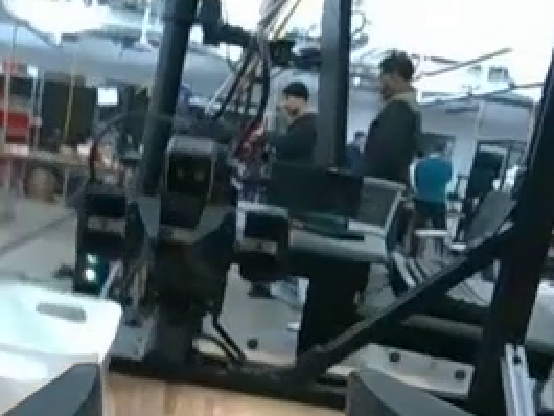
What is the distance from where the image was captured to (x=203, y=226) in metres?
0.566

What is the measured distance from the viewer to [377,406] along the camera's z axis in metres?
0.096

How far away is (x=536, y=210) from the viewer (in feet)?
2.300

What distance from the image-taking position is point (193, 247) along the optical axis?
1.863ft
